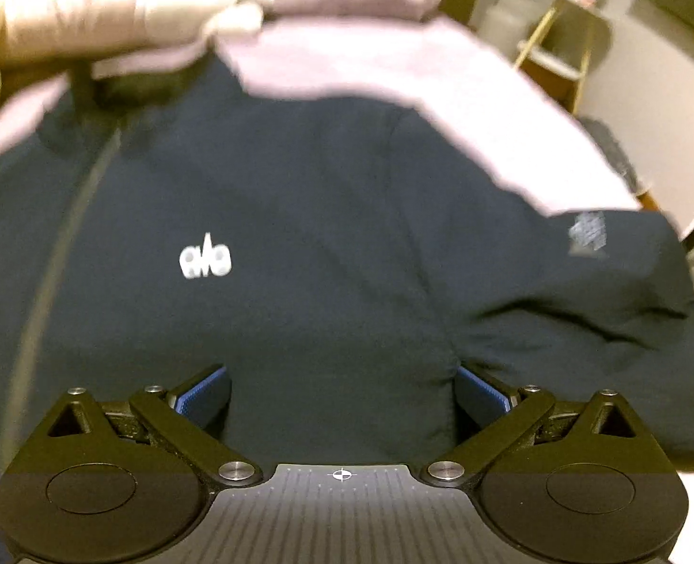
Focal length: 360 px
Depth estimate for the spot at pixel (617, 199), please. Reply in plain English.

The distance between the lens and the spot at pixel (617, 199) is 30.7 cm.

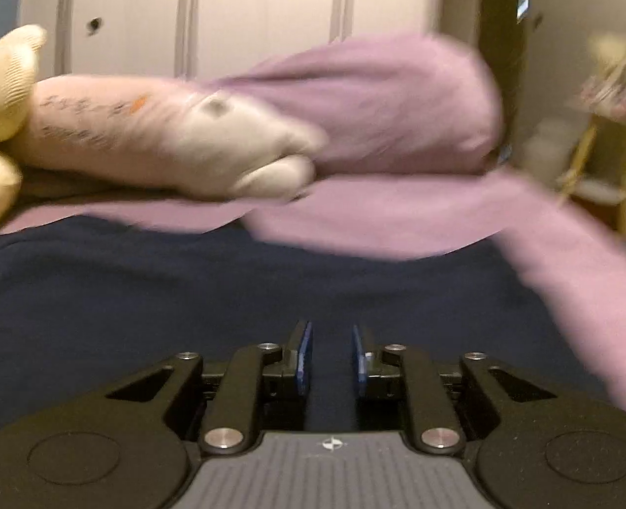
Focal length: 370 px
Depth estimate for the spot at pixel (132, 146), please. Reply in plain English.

The distance between the lens and the spot at pixel (132, 146) is 42.1 cm.

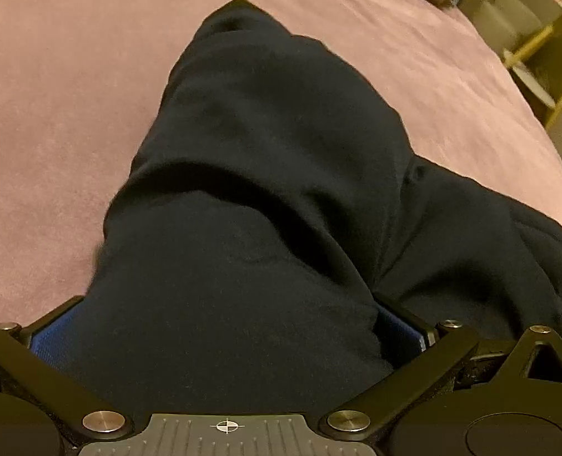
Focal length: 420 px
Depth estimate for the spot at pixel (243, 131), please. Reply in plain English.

The distance between the lens and the spot at pixel (243, 131) is 13.6 cm.

